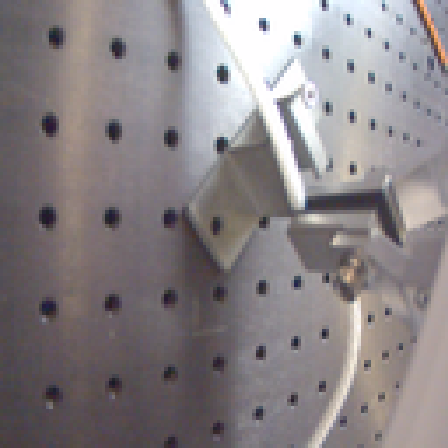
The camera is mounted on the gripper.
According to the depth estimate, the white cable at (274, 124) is 0.135 metres from the camera.
